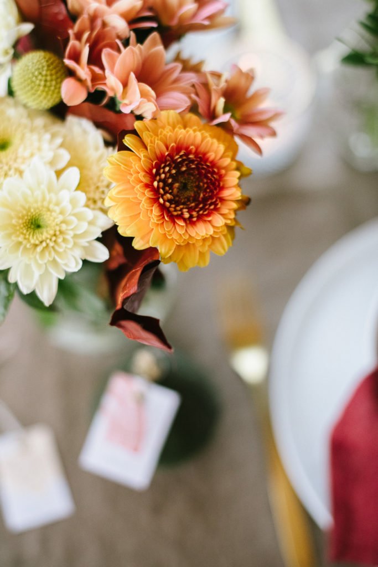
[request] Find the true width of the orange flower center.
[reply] roughly 0.037 m
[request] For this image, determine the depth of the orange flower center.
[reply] roughly 0.377 m
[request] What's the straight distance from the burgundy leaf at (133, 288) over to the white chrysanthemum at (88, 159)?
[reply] roughly 0.084 m
